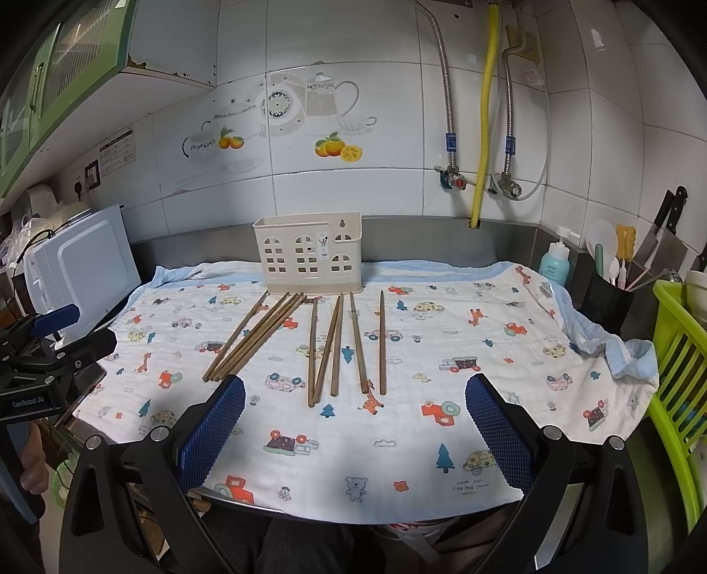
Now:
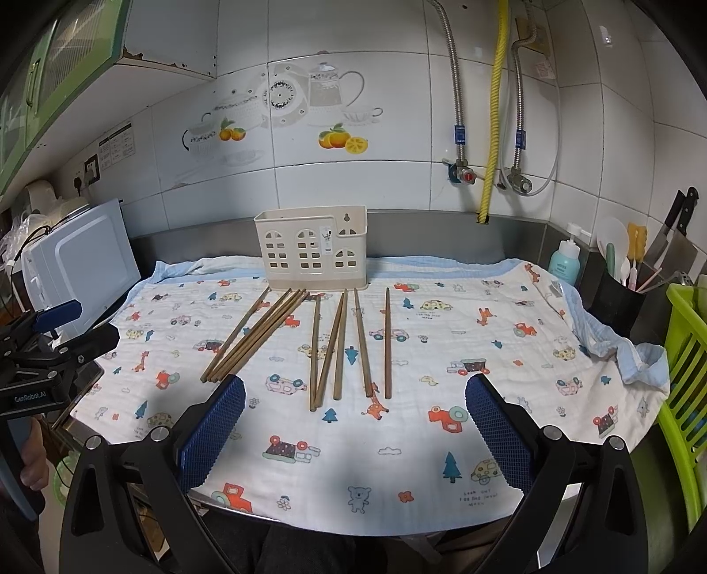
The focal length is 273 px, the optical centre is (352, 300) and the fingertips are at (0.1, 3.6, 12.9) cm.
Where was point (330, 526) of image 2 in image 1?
[328, 514]
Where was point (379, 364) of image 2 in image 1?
[374, 362]
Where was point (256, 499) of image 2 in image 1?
[258, 490]
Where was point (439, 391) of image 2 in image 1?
[432, 387]
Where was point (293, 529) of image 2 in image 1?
[293, 519]
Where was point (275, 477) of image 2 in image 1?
[275, 469]
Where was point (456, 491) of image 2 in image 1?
[449, 480]
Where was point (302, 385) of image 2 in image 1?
[301, 383]
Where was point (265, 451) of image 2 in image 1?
[266, 445]
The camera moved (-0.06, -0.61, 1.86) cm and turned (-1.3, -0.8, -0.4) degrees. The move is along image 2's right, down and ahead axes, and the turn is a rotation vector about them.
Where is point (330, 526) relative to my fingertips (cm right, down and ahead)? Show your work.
In image 1: (328, 514)
Lens distortion: too large to triangulate
Depth ≈ 17.2 cm
Right of the camera ≈ -1.9 cm
Down from the camera ≈ 19.2 cm
Offset = (right, down, depth) - fingertips = (-1.9, 19.2, 17.2) - (0.1, 3.6, 12.9) = (-2.0, 15.6, 4.3) cm
Would the fingertips close on that exact spot? no
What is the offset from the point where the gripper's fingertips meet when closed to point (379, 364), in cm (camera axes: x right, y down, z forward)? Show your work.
In image 1: (374, 362)
Lens distortion: small
Corrected for the turn = (374, 362) rotated by (1.3, 0.8, 0.4) degrees = (377, 356)
Disparity in y = 356 - 364 = -8 px, too small to triangulate
Depth ≈ 34.1 cm
Right of the camera ≈ 3.4 cm
Down from the camera ≈ 8.2 cm
Offset = (right, down, depth) - fingertips = (3.4, 8.2, 34.1) - (0.1, 3.6, 12.9) = (3.3, 4.6, 21.2) cm
Would the fingertips close on that exact spot? no
